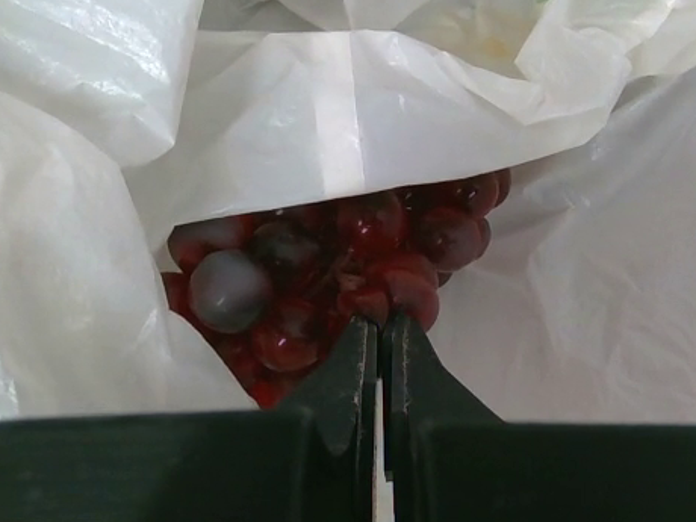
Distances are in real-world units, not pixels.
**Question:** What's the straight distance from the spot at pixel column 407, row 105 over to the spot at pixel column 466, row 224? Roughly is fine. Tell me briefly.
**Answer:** Around 39 millimeters.

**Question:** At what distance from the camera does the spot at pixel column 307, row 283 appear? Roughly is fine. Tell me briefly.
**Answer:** Looks like 162 millimeters.

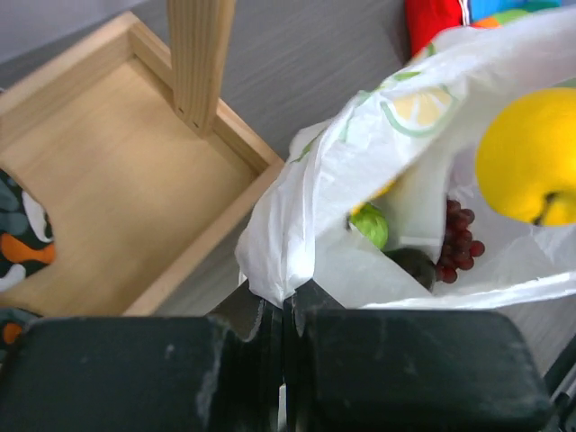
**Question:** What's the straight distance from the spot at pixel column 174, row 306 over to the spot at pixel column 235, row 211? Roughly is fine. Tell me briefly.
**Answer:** Around 121 millimeters.

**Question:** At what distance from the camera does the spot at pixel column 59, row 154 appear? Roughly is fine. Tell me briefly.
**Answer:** Looks like 362 millimeters.

